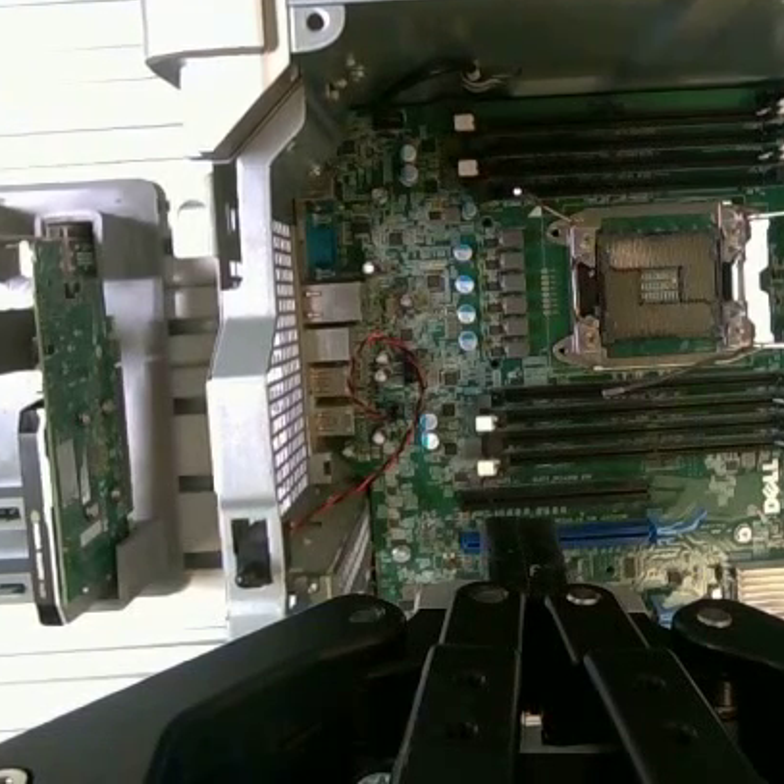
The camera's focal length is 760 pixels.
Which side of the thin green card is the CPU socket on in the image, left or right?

right

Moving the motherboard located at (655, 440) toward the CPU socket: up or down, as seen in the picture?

up

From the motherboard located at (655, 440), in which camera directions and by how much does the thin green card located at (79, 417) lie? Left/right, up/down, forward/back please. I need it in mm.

left by 253; up by 16; back by 45

